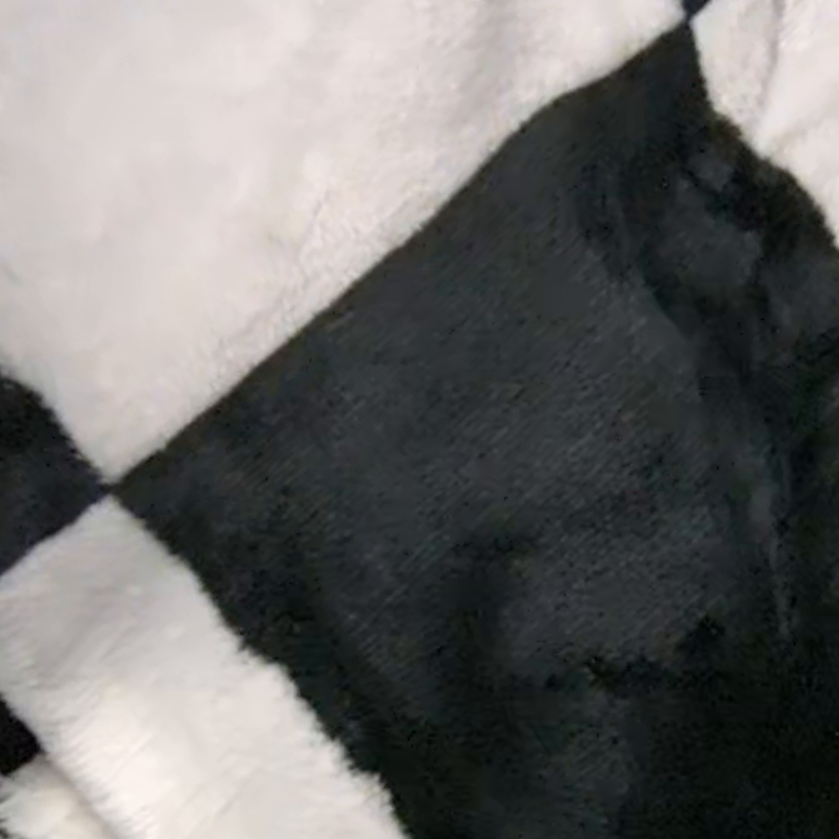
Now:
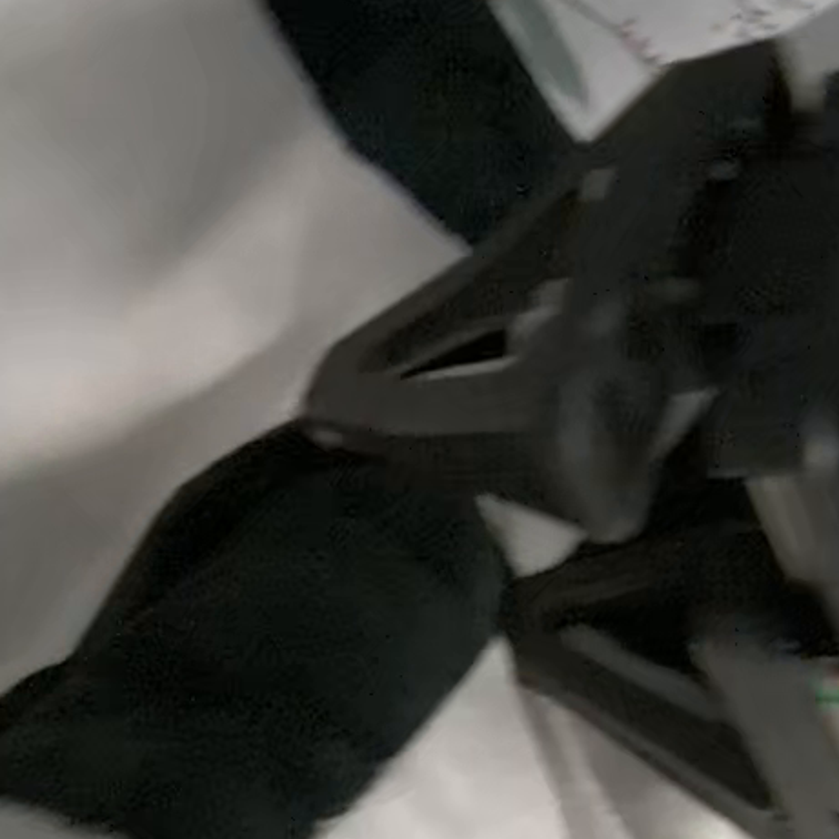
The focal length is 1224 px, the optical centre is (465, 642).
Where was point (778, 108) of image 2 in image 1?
moved
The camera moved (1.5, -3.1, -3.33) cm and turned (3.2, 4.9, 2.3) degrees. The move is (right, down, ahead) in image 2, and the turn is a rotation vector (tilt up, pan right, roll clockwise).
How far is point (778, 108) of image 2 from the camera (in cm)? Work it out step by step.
Match in image 1: it moved, so can't triangulate
Estimated depth ~ 16.6 cm
